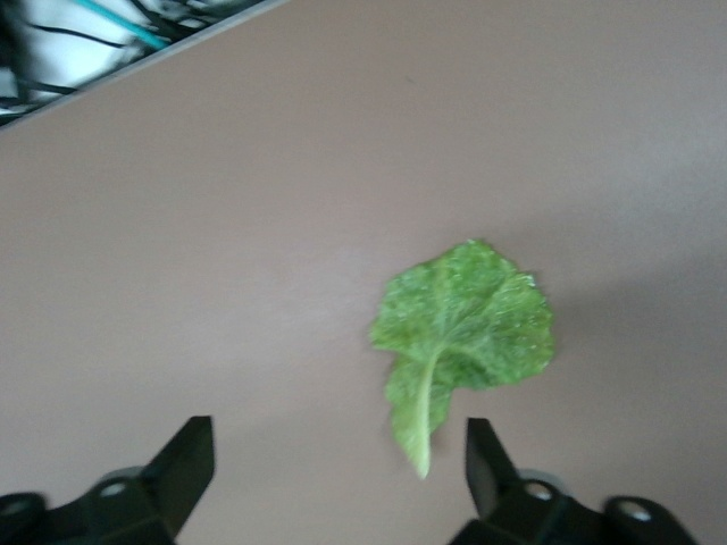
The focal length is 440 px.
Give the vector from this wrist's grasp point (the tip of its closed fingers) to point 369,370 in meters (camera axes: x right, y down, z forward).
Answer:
(0.012, 0.011, 0.184)

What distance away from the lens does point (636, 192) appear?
1.031ft

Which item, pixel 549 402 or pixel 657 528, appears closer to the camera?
pixel 657 528

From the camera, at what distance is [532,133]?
0.33 m

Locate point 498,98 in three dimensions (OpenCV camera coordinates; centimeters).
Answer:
(9.9, -13.5, 33.1)

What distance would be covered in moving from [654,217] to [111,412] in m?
0.47

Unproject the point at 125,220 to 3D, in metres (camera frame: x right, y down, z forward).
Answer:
(-0.212, -0.050, 0.385)

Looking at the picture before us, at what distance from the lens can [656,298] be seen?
0.31 meters

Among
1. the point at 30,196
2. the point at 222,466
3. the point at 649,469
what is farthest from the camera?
the point at 30,196

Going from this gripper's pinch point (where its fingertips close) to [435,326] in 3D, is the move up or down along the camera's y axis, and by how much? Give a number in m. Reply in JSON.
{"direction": "up", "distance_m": 0.026}

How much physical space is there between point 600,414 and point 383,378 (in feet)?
0.53

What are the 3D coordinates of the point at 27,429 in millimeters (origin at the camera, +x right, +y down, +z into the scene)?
(-312, 140, 402)

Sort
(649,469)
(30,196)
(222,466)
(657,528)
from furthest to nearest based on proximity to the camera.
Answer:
(30,196) > (222,466) > (649,469) > (657,528)

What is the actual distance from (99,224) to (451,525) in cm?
39.0

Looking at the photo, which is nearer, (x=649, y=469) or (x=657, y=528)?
(x=657, y=528)

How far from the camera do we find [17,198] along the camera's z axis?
405mm

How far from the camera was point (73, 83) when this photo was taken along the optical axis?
394 mm

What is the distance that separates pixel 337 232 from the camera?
352 mm

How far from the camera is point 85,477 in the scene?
15.41 inches

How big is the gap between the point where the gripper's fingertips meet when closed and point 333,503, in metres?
0.22

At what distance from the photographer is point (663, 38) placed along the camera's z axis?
31.1cm

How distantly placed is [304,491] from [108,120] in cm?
36.3

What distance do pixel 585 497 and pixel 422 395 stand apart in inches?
5.58

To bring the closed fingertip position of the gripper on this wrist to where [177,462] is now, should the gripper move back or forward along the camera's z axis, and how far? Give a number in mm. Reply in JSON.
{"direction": "back", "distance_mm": 39}

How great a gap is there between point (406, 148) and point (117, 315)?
287 millimetres

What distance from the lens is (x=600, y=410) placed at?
12.56 inches
